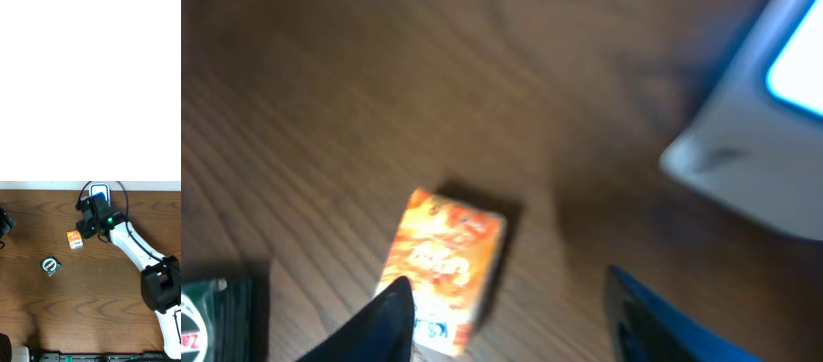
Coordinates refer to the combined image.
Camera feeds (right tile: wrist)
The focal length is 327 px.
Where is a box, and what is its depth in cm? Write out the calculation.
Pixel: (444, 265)
Endpoints: (388, 255), (488, 290)
Span in the image = √((488 - 388)² + (290 - 255)²) = 106 px
Actual span ≈ 5.5 cm
Distance = focal length × actual span / span in the image = 327 × 5.5 / 106 = 17.0 cm
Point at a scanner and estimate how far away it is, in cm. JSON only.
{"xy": [763, 151], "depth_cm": 13.8}
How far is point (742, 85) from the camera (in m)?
0.133
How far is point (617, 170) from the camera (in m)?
0.194
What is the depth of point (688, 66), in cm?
20.3
